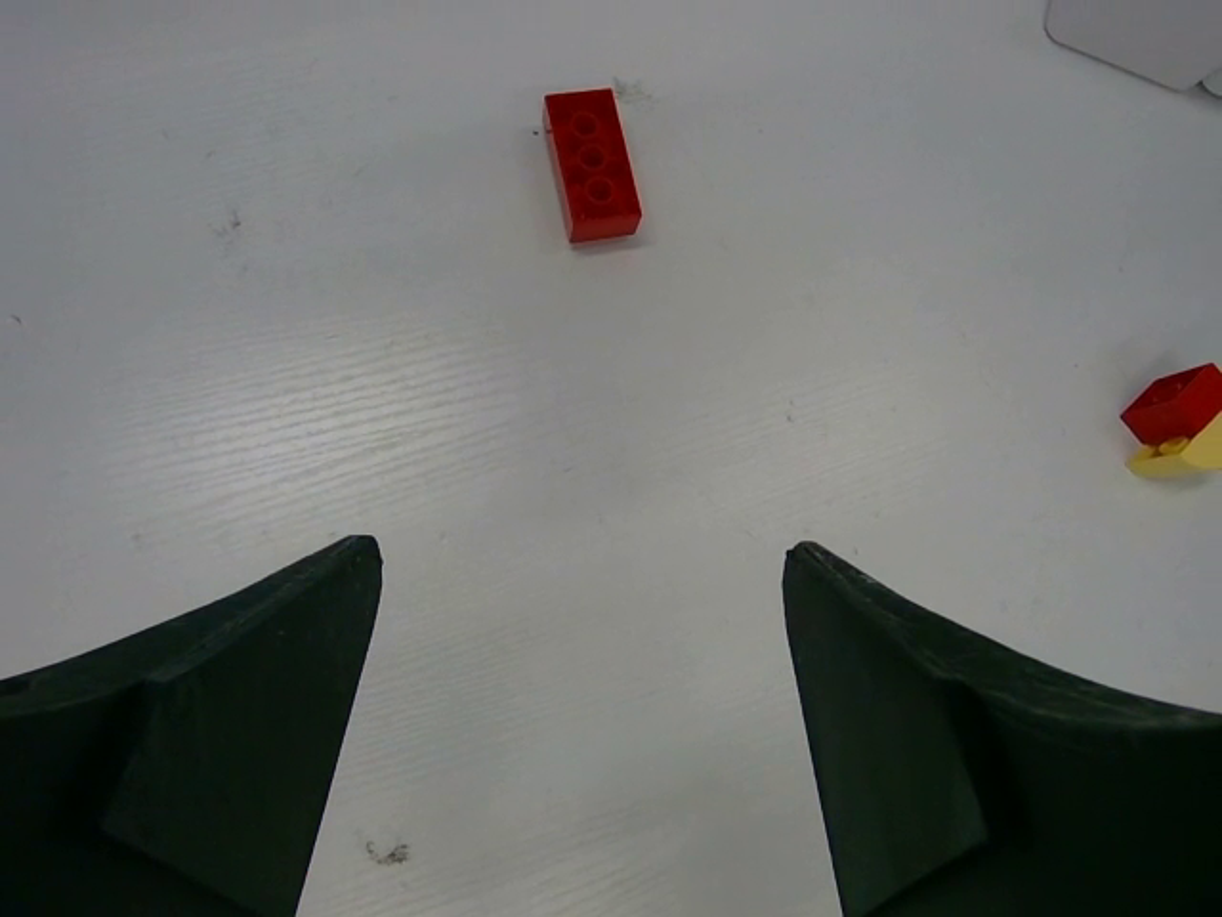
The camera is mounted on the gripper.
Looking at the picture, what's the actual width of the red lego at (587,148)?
34 mm
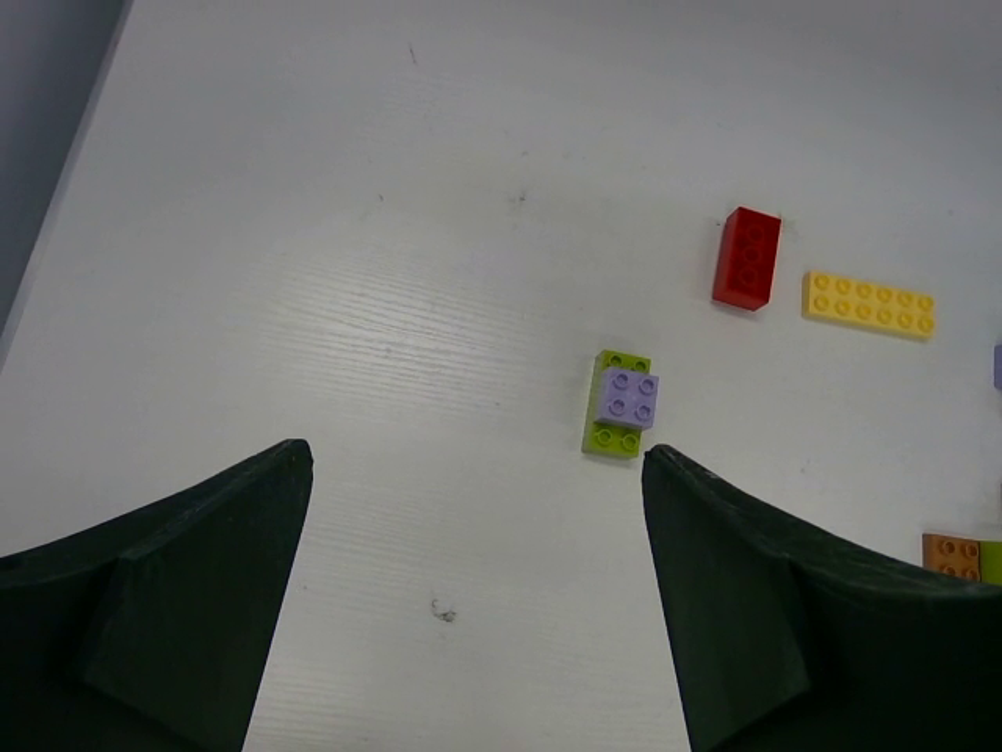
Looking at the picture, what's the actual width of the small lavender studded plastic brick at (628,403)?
32 mm
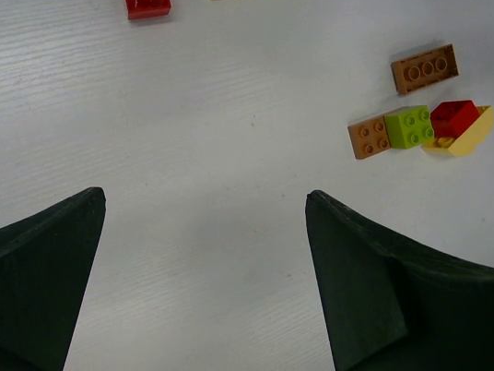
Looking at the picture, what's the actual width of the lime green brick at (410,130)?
36 mm
